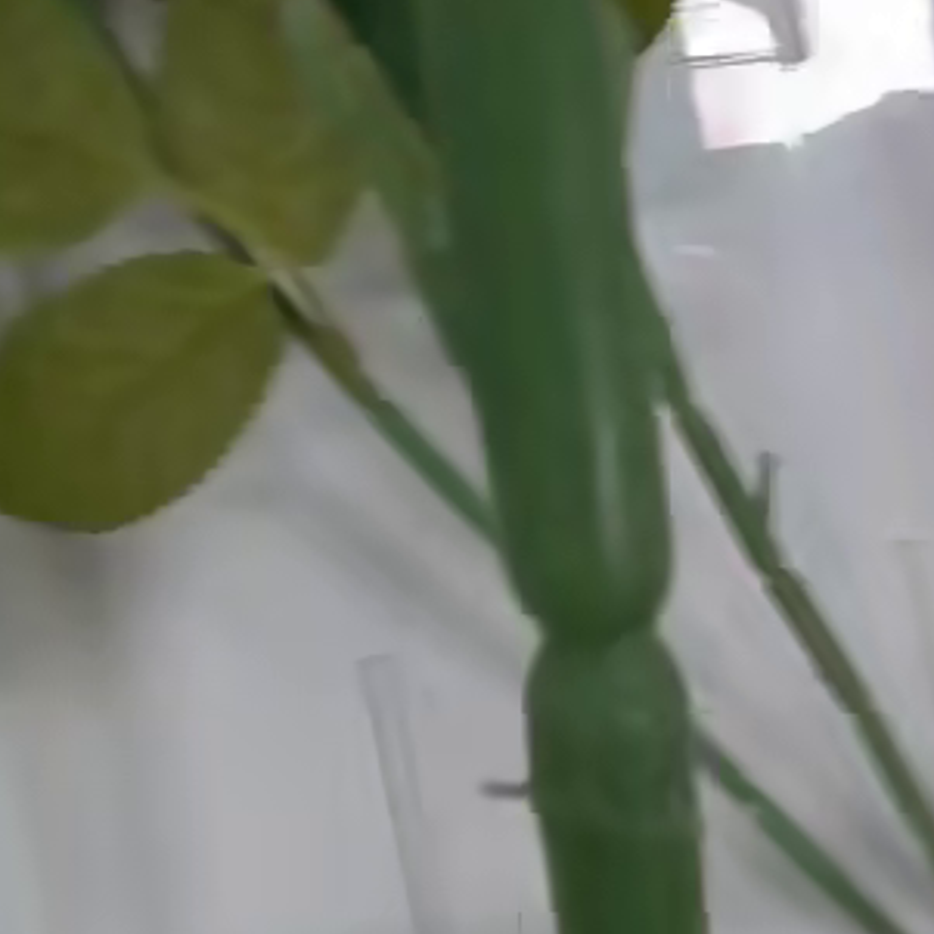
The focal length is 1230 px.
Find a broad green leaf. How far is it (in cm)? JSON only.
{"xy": [125, 395], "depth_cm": 17.0}
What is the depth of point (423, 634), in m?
0.233
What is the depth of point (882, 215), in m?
0.256
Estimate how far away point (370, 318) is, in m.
0.235
